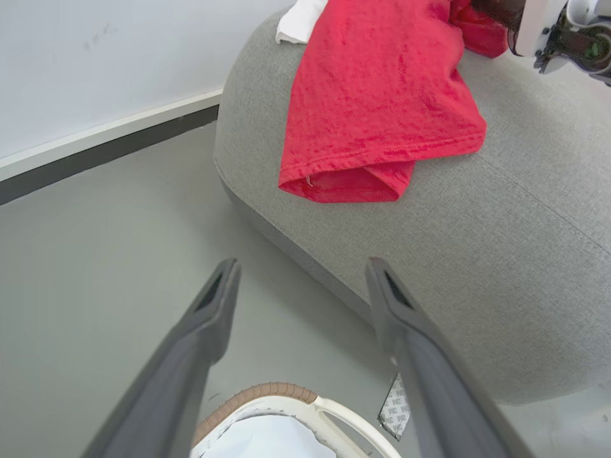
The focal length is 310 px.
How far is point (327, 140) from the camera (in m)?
0.295
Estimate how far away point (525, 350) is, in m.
0.313
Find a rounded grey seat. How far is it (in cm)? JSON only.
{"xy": [556, 254], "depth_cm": 26.9}
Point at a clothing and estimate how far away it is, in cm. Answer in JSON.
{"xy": [377, 108], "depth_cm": 27.8}
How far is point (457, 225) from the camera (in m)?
0.293
